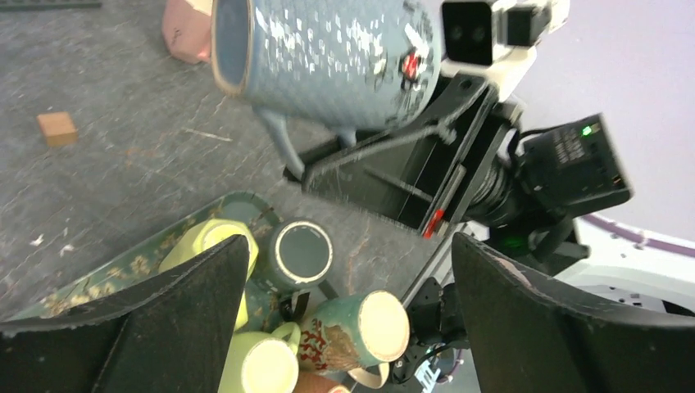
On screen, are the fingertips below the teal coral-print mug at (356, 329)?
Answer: No.
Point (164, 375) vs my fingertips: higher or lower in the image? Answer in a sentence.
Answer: In the image, point (164, 375) appears lower than the fingertips.
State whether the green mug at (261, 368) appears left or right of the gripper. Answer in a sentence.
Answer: To line up with the green mug at (261, 368), the gripper must shift left.
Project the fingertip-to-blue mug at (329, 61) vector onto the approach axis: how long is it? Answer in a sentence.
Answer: Measured along the approach axis, the fingertips are short of the blue mug at (329, 61) by 4.6cm.
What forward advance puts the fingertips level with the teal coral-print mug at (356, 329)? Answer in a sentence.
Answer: In the pointing direction, the distance still to close between the jaws and the teal coral-print mug at (356, 329) is 4.6cm.
